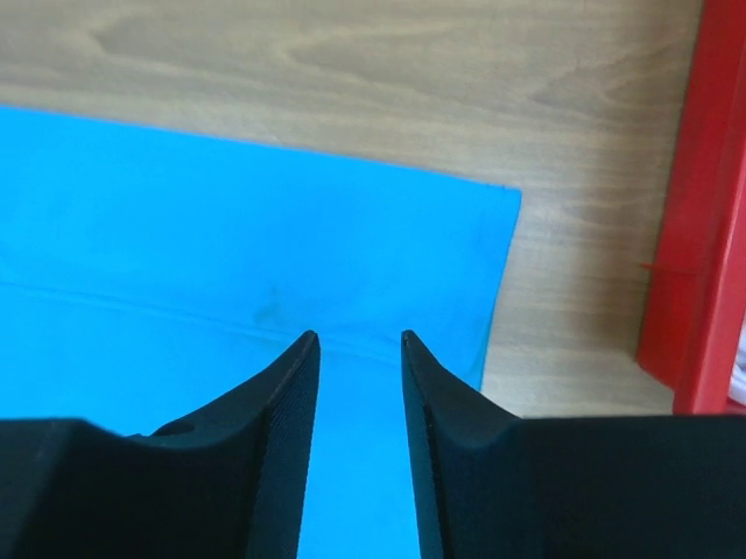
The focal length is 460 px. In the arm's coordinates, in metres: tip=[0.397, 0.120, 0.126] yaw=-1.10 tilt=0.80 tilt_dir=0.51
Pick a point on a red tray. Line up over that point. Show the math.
Red tray: at (695, 309)
Going straight down, the gripper lands at: (372, 302)
Offset right in the picture ≈ 0.135 m
Offset up in the picture ≈ 0.004 m
Picture right, in the arm's axes = (cos(yaw), sin(yaw)) = (cos(-1.10), sin(-1.10)) = (0.454, -0.891)
Picture up, in the arm's axes = (-sin(yaw), cos(yaw)) = (0.891, 0.454)
Move = offset right * picture right + offset up * picture up = 0.135 * (0.454, -0.891) + 0.004 * (0.891, 0.454) = (0.065, -0.118) m
New position = tip + move = (0.397, 0.120) + (0.065, -0.118) = (0.462, 0.002) m
Distance to move = sqrt(0.065^2 + (-0.118)^2) = 0.135 m
Lined up already (within 0.02 m)? 0.135 >= 0.02, so no
